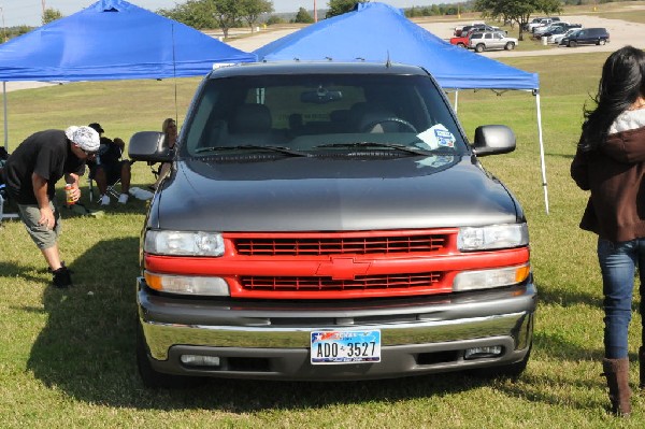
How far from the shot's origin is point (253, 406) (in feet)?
14.7

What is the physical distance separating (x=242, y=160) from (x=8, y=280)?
12.1ft

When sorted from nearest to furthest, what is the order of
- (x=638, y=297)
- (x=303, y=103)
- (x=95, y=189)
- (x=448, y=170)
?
(x=448, y=170) → (x=303, y=103) → (x=638, y=297) → (x=95, y=189)

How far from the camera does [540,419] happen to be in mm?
4227

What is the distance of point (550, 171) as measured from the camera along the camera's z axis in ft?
45.9

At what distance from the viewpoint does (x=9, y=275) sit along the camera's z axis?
7695mm

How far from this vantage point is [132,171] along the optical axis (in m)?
15.2

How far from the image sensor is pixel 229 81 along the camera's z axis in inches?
219

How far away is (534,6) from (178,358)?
80.4m

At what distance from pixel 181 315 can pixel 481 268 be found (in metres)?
1.43

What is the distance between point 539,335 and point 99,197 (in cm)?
804

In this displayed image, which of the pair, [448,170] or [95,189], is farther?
[95,189]

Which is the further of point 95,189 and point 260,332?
point 95,189

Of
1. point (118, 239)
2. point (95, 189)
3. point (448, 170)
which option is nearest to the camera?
point (448, 170)

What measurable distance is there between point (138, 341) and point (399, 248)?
156 centimetres

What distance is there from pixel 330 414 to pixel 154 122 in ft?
78.2

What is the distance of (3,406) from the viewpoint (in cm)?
454

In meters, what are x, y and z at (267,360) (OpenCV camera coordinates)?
(-0.26, 0.69, 3.96)

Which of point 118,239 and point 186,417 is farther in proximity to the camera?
point 118,239

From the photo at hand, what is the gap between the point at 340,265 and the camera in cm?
386

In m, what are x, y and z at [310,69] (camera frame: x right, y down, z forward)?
(-0.08, -0.99, 5.69)

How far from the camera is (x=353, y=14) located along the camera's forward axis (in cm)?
1289

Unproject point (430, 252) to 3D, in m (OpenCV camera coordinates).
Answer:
(0.51, 0.18, 3.94)
